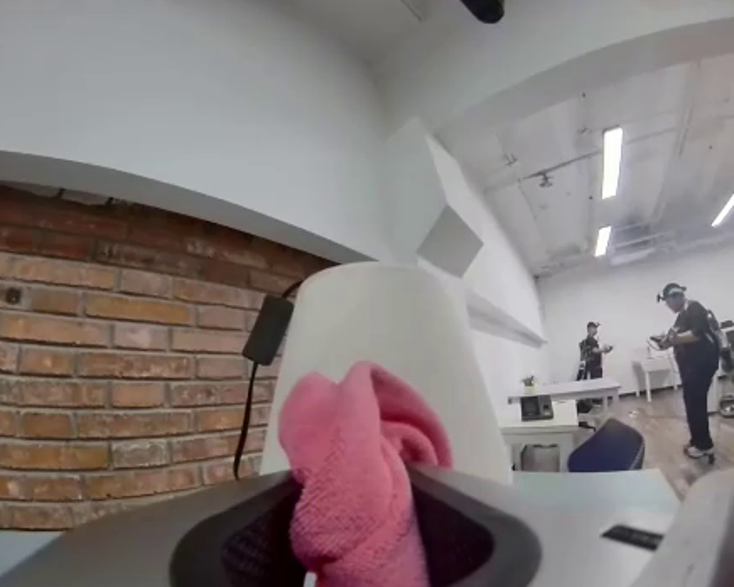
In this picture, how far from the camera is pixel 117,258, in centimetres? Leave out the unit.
39.6
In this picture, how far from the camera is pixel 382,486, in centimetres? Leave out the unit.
6.4
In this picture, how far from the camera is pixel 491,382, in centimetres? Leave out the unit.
180.2
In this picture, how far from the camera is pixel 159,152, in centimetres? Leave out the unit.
40.5
